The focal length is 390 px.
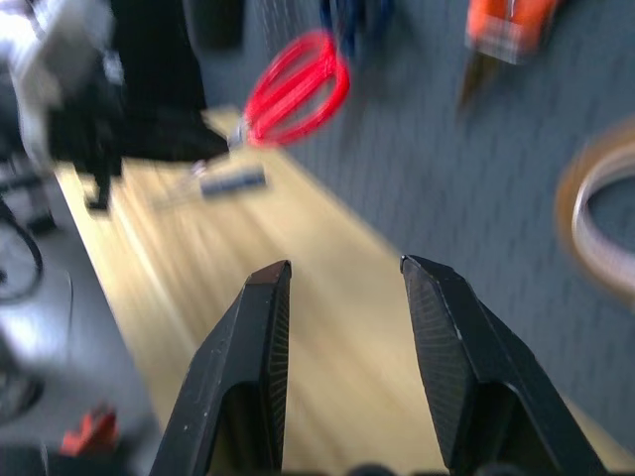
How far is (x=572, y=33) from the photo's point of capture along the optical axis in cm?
20.8

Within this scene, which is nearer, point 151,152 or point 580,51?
point 580,51

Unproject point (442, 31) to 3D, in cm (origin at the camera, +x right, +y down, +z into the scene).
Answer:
(9.1, -14.7, 27.4)

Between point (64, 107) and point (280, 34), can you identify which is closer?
point (64, 107)

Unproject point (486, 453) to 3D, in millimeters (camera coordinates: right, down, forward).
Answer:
(30, 38, 68)

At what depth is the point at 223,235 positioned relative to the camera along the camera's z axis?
0.47 m

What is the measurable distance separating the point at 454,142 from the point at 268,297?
0.908 feet

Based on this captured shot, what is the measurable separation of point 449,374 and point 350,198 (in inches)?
16.22

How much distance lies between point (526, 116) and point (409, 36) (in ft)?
0.37

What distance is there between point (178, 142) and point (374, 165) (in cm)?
20.9

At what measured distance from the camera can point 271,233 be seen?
479mm

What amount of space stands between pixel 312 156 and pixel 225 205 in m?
0.13

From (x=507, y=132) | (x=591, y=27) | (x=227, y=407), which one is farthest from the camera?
(x=507, y=132)

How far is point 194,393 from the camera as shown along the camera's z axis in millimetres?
64

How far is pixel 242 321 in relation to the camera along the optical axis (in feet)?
0.24

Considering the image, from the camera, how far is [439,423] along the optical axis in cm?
7.6

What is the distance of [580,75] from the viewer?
21.4 centimetres

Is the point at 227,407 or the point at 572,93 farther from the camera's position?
the point at 572,93

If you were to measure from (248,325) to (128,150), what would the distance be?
23.6 cm

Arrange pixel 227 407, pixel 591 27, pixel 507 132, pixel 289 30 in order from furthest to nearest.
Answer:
pixel 289 30 → pixel 507 132 → pixel 591 27 → pixel 227 407

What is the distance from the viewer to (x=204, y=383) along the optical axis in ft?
0.21

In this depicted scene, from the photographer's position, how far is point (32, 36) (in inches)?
8.00

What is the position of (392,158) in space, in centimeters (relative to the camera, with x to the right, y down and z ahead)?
(7.7, -7.8, 38.1)
